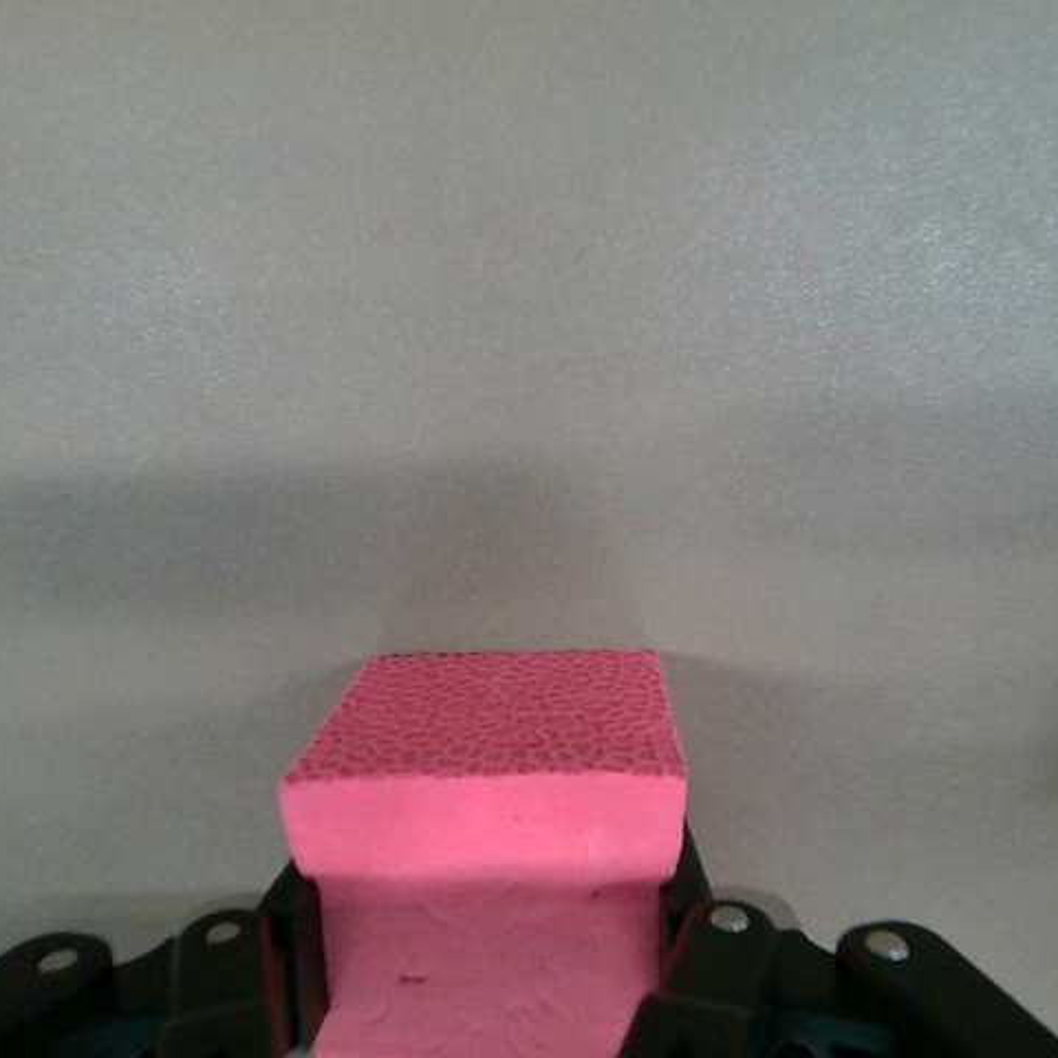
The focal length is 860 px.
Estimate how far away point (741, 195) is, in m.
0.162
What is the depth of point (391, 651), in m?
0.180
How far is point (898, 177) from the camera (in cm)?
16.1
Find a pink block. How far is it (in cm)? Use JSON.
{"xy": [481, 805], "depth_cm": 11.9}
